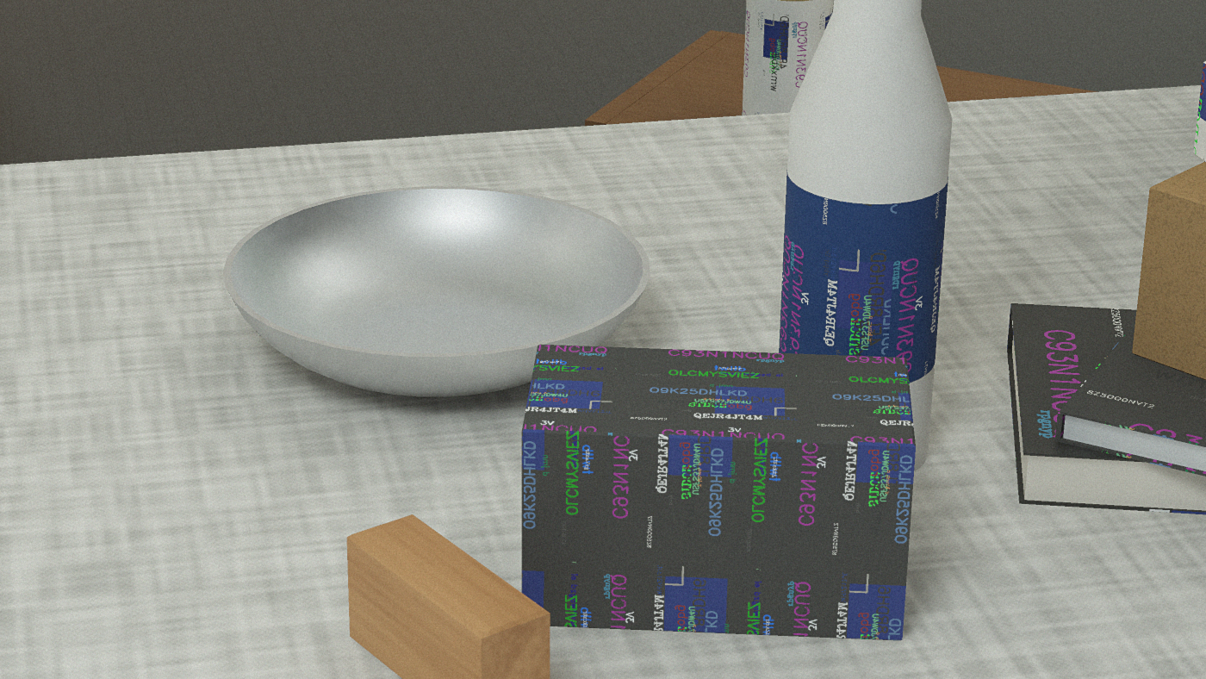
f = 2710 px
In this image, the depth of the point at (1176,351) is roughly 104.7 cm.
In this image, the depth of the bowl at (434,286) is roughly 118.0 cm.
In this image, the depth of the box at (718,491) is roughly 91.0 cm.
In this image, the depth of the point at (891,460) is roughly 90.2 cm.
In this image, the depth of the block at (439,608) is roughly 87.0 cm.
In this image, the depth of the point at (842,476) is roughly 90.5 cm.
